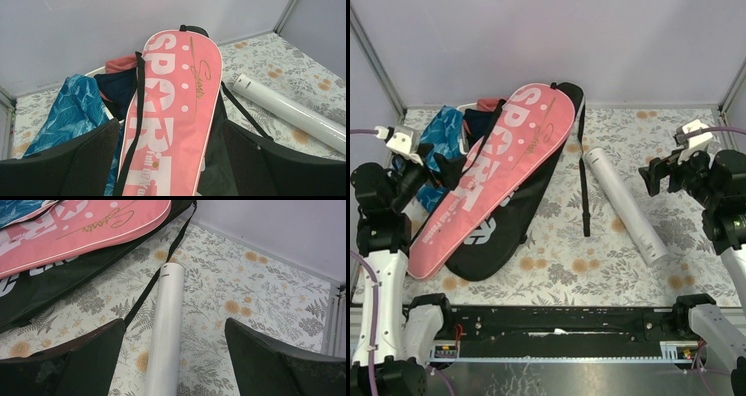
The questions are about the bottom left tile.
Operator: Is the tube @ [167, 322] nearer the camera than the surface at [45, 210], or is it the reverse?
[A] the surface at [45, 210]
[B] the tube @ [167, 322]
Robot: [B] the tube @ [167, 322]
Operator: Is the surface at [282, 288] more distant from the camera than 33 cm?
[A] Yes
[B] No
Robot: [A] Yes
